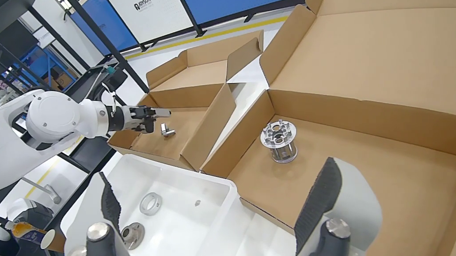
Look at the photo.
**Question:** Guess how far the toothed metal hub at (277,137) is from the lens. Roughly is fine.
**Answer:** 13 inches

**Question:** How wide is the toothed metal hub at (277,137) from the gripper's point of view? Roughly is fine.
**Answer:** 2 inches

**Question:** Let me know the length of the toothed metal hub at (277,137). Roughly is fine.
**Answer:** 3 inches

